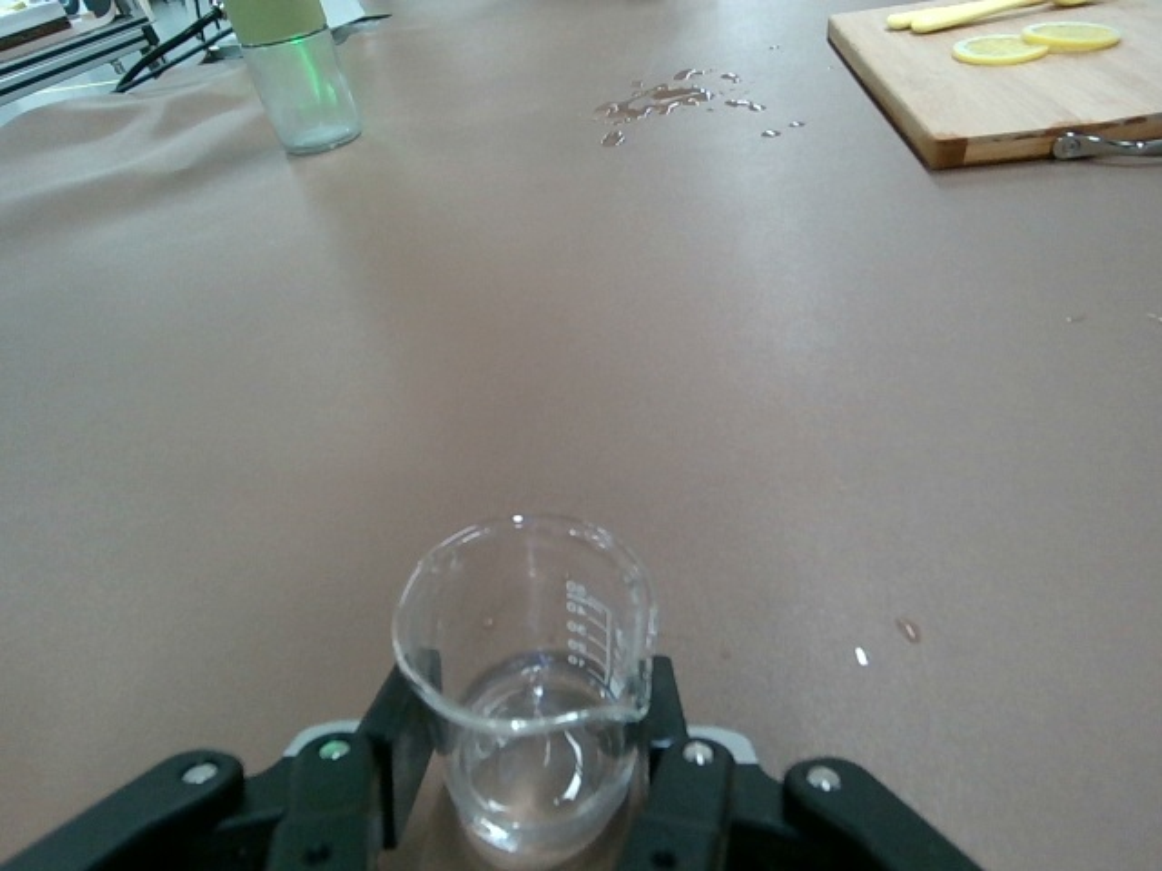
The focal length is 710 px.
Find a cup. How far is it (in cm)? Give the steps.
Pixel: (527, 621)
Endpoints: (484, 523), (604, 825)
Span in the image = sqrt((604 - 484)**2 + (825 - 523)**2) = 325 px
Physical span ~ 7.5 cm
Depth = focal length * physical span / span in the image = 710 * 7.5 / 325 = 16.4 cm
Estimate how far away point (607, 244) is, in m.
0.37
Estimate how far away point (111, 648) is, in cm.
20.9
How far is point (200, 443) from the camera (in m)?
0.28
